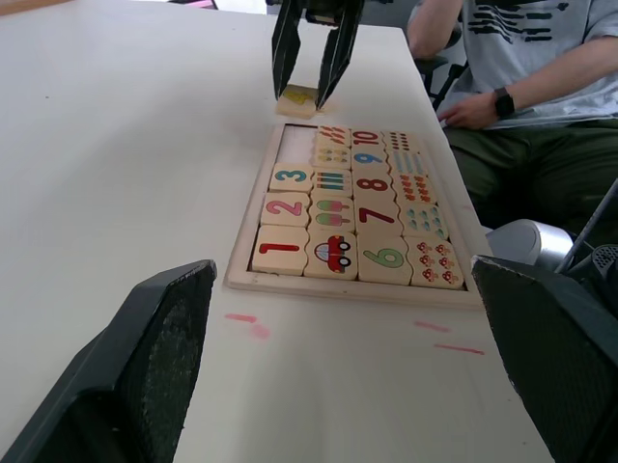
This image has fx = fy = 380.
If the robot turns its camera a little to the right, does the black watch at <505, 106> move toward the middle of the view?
yes

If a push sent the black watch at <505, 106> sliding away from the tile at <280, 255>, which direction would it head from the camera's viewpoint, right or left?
right

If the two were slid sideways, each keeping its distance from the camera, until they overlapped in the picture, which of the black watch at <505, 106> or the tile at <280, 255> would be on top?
the tile

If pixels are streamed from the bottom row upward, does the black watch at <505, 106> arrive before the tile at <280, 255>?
no

